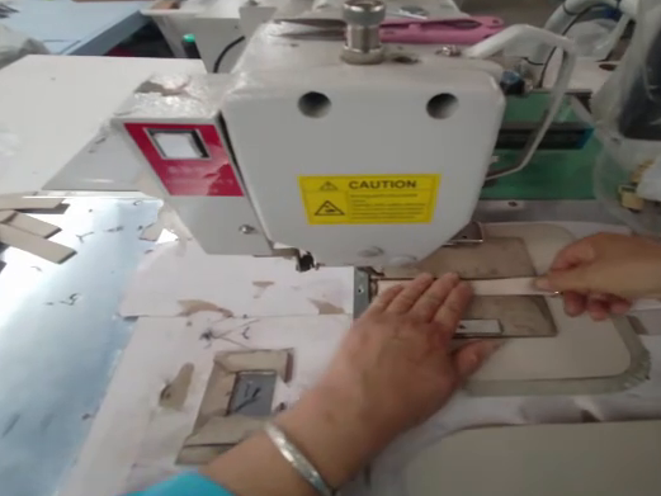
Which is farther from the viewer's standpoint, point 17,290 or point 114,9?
point 114,9

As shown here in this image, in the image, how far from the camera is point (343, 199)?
0.189m

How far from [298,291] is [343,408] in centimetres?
15.1

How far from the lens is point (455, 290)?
13.28 inches

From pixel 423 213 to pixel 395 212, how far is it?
0.044 feet

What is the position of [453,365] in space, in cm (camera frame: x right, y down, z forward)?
(8.5, 10.7, 28.1)

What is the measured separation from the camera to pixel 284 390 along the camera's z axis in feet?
1.011

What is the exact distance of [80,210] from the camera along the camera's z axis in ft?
1.558

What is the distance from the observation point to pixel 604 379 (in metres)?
0.291

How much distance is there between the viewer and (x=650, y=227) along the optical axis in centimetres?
39.4

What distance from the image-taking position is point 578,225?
40.6cm

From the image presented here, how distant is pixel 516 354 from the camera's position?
1.012 ft

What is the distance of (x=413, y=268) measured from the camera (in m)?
0.364

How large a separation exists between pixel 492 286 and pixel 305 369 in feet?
0.590

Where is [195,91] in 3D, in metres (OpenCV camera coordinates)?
(-0.058, -0.091, 0.175)

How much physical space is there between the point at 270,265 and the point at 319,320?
3.47 inches

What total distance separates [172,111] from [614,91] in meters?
0.297

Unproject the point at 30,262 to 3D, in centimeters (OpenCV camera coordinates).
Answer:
(-28.4, 1.6, 42.1)

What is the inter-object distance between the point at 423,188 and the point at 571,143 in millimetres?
417
